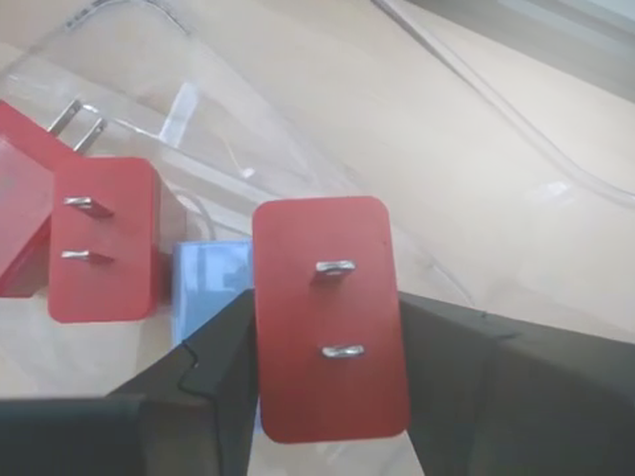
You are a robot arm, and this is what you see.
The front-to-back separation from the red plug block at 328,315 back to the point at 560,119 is 11.9 centimeters.
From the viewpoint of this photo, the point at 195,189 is 17.7 centimeters away.
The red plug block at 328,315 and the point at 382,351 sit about 1.2 centimeters from each other.
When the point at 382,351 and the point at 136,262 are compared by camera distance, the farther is the point at 136,262.
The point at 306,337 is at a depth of 8.2 centimeters.
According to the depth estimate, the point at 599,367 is 4.9 centimeters from the camera.
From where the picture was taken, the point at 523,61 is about 20.5 centimeters away.
